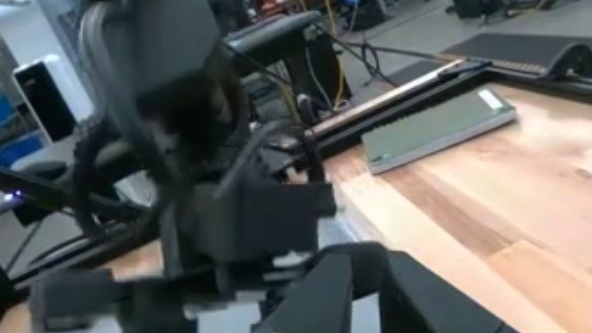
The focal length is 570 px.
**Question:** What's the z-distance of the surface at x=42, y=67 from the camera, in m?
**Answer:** ~1.830 m

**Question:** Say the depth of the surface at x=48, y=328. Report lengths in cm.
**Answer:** ~24.2 cm

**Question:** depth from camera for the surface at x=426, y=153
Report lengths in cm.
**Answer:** ~66.1 cm

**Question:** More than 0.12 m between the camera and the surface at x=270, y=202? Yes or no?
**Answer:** Yes

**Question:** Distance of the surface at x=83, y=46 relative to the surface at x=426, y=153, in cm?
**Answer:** ~48.2 cm

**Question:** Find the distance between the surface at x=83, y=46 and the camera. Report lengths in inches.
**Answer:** ~9.8 in

